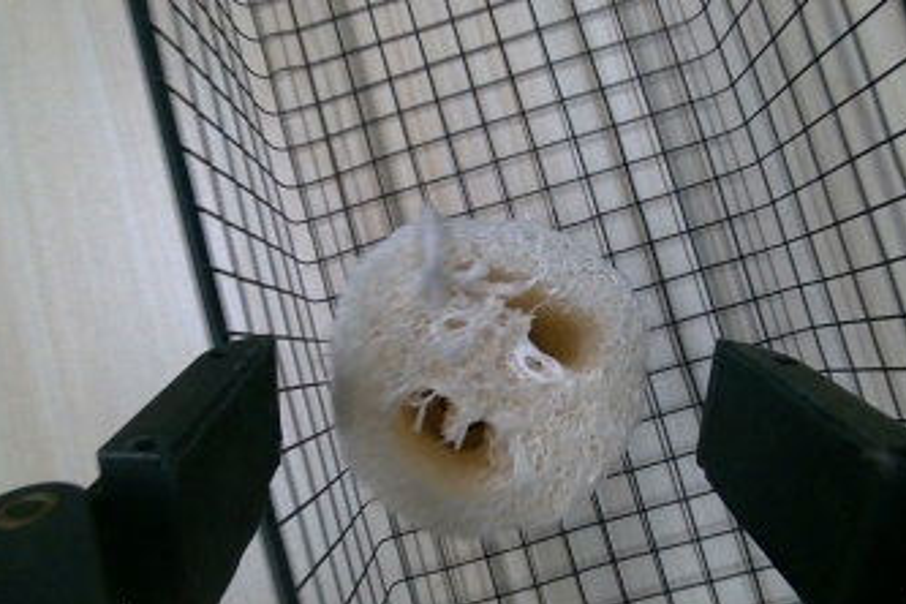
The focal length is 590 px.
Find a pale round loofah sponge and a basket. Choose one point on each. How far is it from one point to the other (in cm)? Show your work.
Pale round loofah sponge: pixel (491, 333), depth ≈ 10.6 cm
Basket: pixel (730, 137), depth ≈ 18.6 cm
Gap across the image ≈ 10.4 cm
Depth gap = 18.6 − 10.6 = 8.0 cm
Total distance = √(gap across the image² + depth gap²) = √(10.4² + 8.0²) = 13.1 cm
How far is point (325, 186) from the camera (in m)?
0.20
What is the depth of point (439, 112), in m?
0.19
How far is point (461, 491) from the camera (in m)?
0.11
